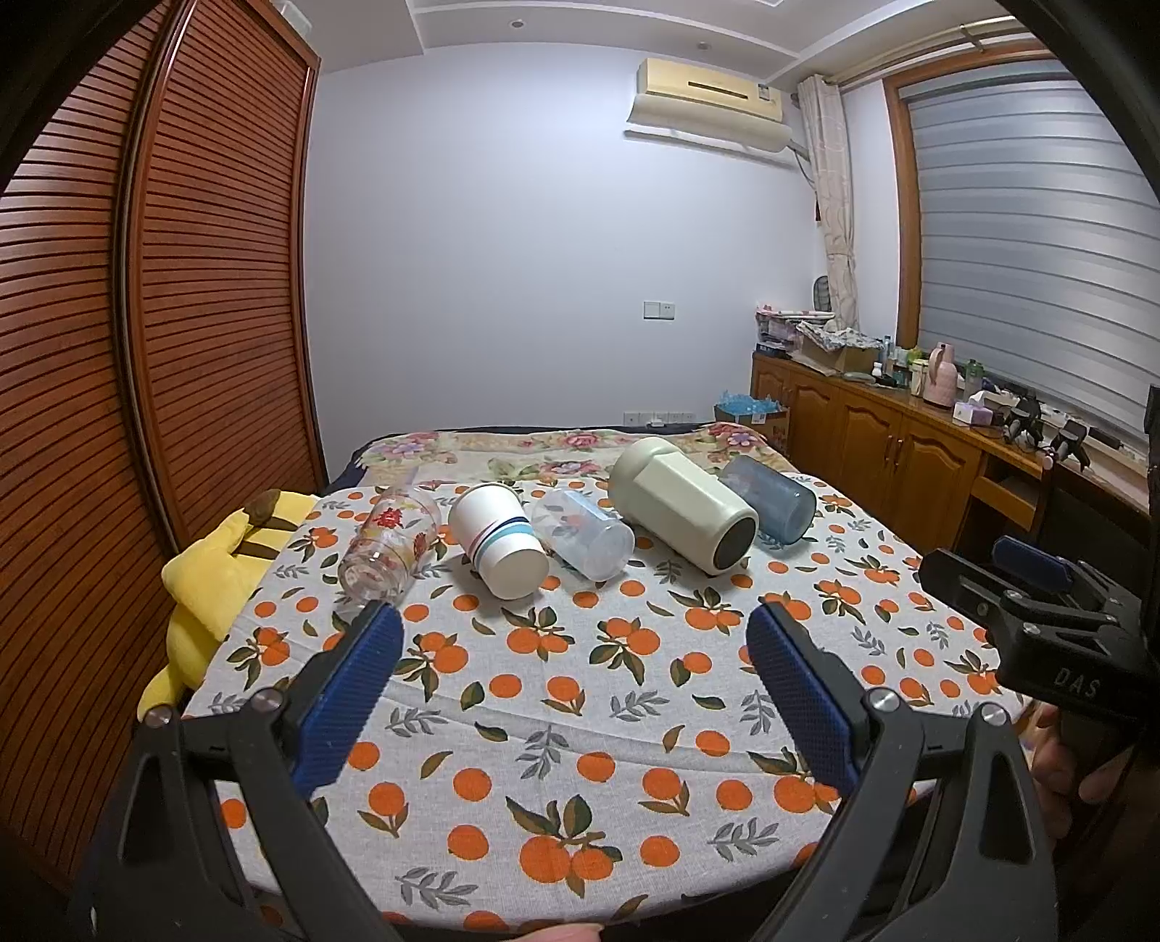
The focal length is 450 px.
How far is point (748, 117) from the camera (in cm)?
164.2
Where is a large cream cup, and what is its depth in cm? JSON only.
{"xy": [682, 504], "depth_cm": 37.8}
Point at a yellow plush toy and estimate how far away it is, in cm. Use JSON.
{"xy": [218, 573], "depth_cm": 43.5}
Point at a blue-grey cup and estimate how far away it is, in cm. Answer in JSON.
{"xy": [769, 498], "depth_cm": 42.3}
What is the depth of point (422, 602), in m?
0.34
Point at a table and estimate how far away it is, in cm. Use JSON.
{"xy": [566, 732], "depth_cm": 23.2}
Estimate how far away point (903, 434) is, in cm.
131.5
